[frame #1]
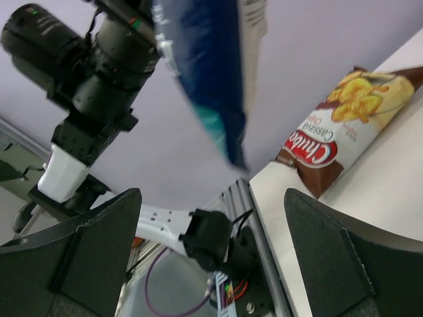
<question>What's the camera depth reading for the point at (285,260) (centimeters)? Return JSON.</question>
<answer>{"answer_cm": 44.0}</answer>
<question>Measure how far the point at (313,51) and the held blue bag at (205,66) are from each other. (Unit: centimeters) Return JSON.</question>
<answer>{"answer_cm": 60.7}</answer>
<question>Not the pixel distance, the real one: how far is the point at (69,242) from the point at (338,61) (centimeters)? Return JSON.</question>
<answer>{"answer_cm": 71.5}</answer>
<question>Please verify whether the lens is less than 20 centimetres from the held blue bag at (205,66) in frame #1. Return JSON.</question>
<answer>{"answer": true}</answer>
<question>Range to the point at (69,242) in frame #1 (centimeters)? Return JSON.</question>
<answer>{"answer_cm": 7.8}</answer>
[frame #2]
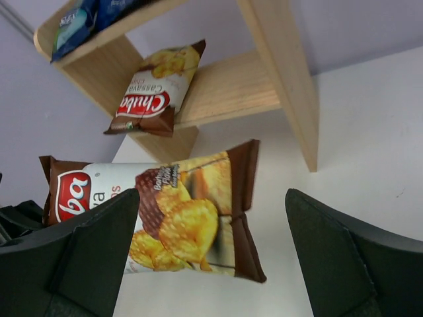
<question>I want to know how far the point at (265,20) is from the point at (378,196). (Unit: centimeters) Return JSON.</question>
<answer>{"answer_cm": 36.8}</answer>
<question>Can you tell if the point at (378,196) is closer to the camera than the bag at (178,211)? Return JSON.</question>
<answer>{"answer": false}</answer>
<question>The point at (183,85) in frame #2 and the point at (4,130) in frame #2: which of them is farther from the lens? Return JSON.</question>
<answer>{"answer": "point at (4,130) in frame #2"}</answer>
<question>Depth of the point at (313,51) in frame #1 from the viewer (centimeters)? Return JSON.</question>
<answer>{"answer_cm": 62.3}</answer>
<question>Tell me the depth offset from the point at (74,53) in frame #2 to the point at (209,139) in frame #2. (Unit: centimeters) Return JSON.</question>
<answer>{"answer_cm": 36.5}</answer>
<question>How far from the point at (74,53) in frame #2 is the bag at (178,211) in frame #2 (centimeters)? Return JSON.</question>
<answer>{"answer_cm": 36.7}</answer>
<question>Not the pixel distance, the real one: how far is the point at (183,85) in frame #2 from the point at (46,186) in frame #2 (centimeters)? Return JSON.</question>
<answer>{"answer_cm": 62.5}</answer>
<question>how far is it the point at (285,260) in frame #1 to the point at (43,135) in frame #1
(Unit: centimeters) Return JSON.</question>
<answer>{"answer_cm": 65.1}</answer>
